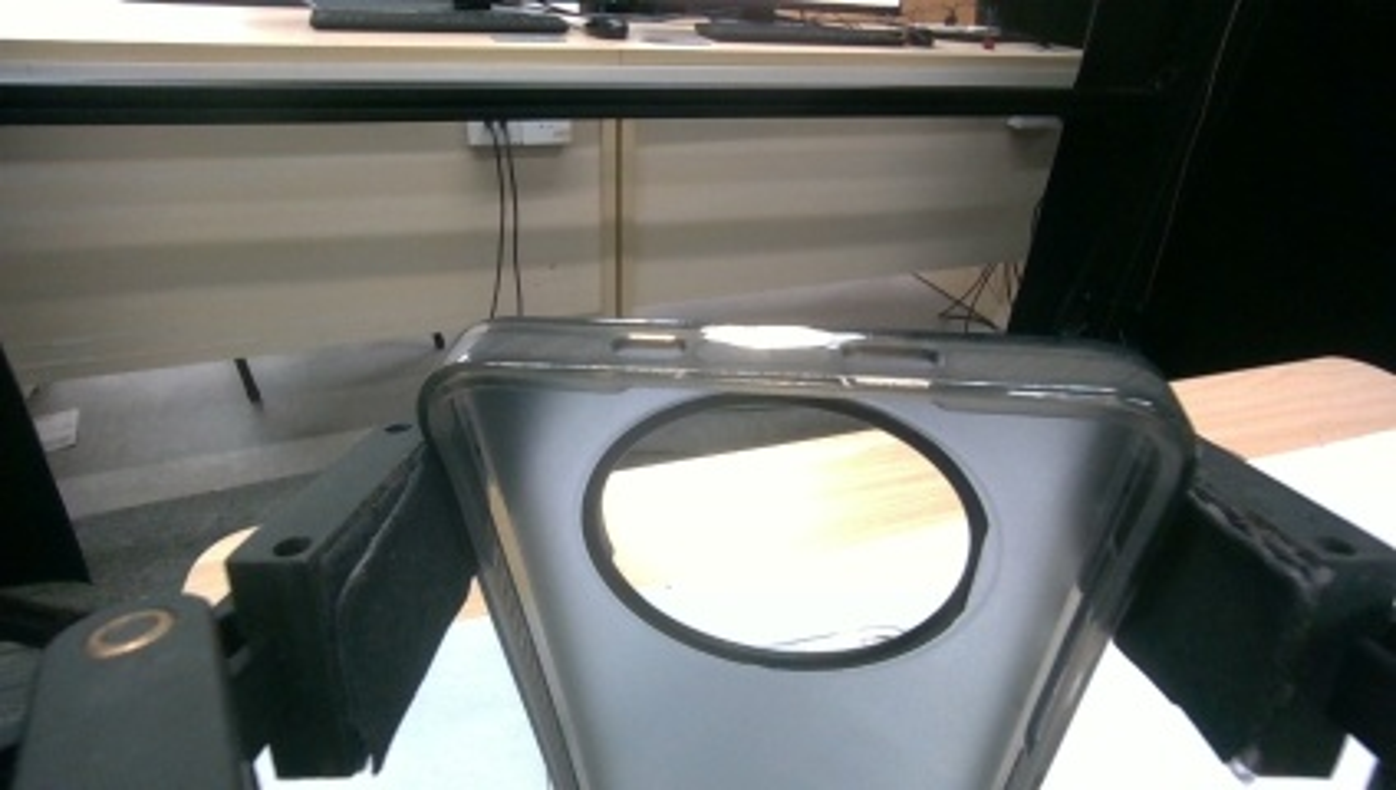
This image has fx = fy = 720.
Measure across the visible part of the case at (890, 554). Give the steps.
Real span ≈ 7.3 cm
Edge pixels: (479, 554), (1144, 554)
Span in pixels = 1144 − 479 = 665 px
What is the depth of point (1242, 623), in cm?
6.5
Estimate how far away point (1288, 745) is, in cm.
6.5
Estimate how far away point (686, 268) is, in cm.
152.2
